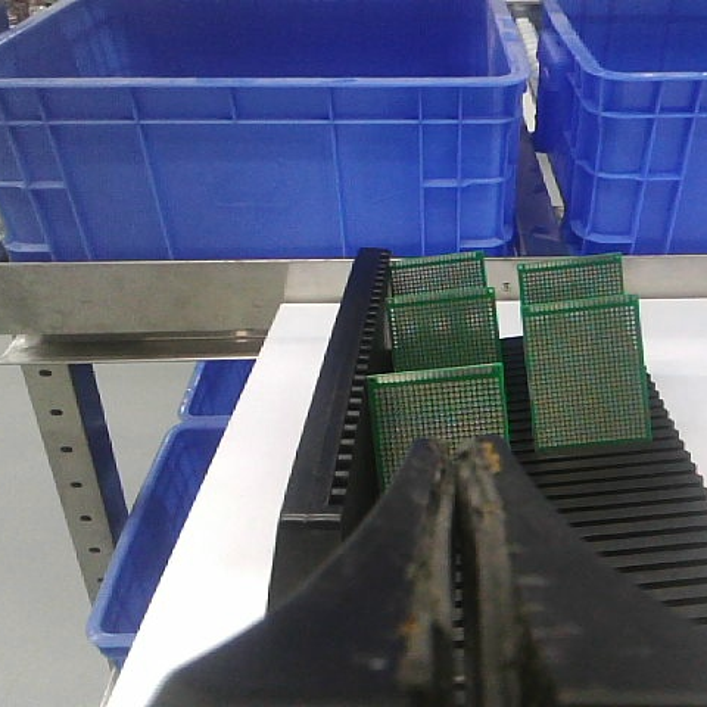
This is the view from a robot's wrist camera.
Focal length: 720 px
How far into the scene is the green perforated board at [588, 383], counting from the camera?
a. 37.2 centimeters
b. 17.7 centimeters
a. 37.2 centimeters

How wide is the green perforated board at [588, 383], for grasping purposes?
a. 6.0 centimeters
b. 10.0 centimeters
a. 6.0 centimeters

